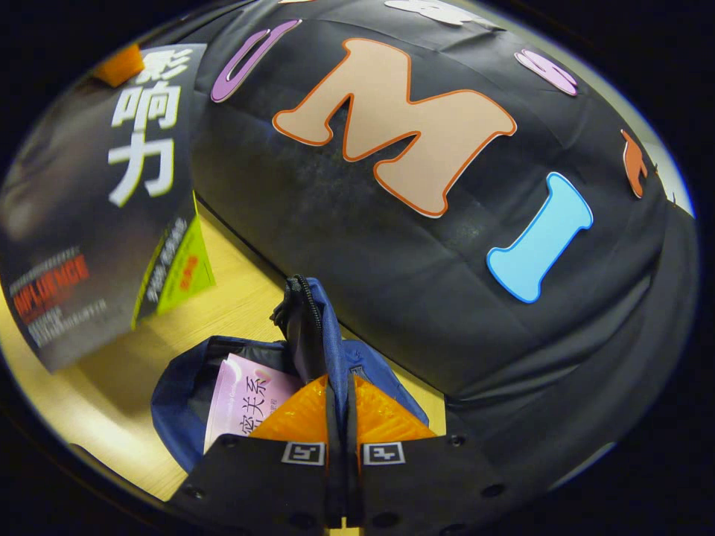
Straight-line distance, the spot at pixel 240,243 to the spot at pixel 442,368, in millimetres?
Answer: about 674 mm
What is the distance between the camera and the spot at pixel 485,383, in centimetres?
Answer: about 54.8 cm
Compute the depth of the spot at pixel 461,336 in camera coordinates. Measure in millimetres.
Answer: about 514 mm
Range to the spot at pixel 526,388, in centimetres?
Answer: about 48.6 cm
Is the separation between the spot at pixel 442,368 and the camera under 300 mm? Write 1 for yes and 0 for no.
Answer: 0
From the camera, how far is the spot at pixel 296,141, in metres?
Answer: about 0.399 m
